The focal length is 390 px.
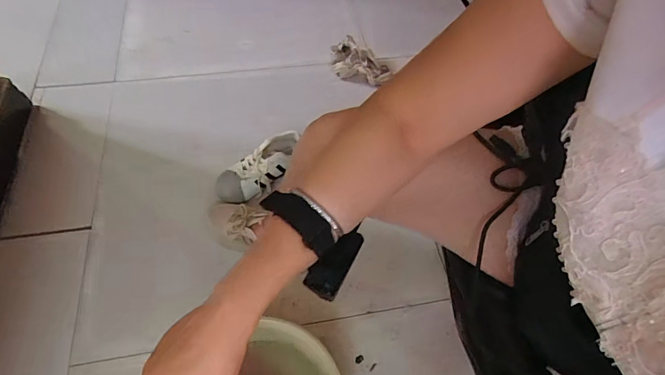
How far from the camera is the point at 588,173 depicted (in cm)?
23.0

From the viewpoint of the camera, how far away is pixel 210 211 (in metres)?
0.897

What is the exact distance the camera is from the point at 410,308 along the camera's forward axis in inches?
32.73

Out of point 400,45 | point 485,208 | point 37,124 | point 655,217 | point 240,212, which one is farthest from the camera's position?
point 400,45

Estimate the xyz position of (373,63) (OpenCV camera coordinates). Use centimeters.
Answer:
(12.2, -37.0, 116.0)

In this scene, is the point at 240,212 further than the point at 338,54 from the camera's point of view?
No

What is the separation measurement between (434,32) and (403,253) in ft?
3.573

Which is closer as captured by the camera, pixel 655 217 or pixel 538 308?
pixel 655 217

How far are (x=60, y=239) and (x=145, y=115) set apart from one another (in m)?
0.377

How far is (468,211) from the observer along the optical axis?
1.450 ft

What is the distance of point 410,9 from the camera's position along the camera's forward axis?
1.517m

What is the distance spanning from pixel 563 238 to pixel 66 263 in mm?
977

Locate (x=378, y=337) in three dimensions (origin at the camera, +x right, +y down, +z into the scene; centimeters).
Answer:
(9.5, 30.9, 79.6)

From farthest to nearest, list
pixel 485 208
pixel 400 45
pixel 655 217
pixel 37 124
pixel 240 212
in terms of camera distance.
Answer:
pixel 400 45 > pixel 37 124 > pixel 240 212 > pixel 485 208 > pixel 655 217

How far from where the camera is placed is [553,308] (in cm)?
46.9

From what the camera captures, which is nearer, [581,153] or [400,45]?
[581,153]

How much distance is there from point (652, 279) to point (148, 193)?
0.943 metres

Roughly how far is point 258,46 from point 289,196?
101.4 centimetres

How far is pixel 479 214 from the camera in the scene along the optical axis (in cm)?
44.3

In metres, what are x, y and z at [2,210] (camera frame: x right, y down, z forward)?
(-0.766, 0.053, 0.898)

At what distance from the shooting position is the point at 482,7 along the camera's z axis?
11.13 inches

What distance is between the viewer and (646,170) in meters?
0.212

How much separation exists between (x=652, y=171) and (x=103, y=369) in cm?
88.2
